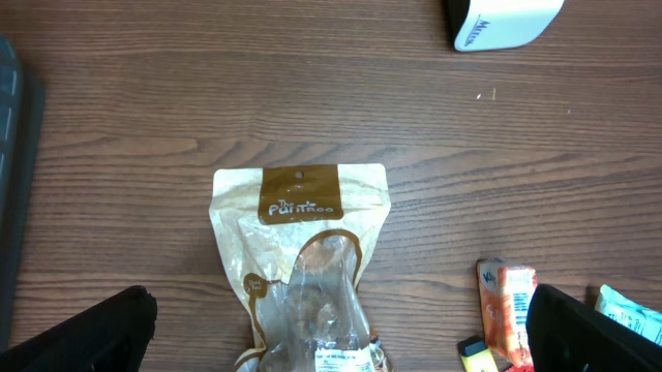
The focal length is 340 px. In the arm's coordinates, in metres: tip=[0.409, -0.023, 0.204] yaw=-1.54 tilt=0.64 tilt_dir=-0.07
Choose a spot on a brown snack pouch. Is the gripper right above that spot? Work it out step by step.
Brown snack pouch: at (297, 216)
Where the gripper would land: (312, 267)
Error right in the picture ≈ -0.014 m
Error up in the picture ≈ 0.041 m
Picture right, in the arm's axes = (cos(yaw), sin(yaw)) = (cos(-1.54), sin(-1.54)) = (0.031, -1.000)
Picture up, in the arm's axes = (-sin(yaw), cos(yaw)) = (1.000, 0.031)
Move = error right × picture right + error up × picture up = -0.014 × (0.031, -1.000) + 0.041 × (1.000, 0.031) = (0.041, 0.015) m
New position = tip + move = (0.409, -0.023) + (0.041, 0.015) = (0.450, -0.008) m
Distance to move = √(0.041² + 0.015²) = 0.044 m
Lined up (within 0.02 m)? 0.044 ≥ 0.02, so no
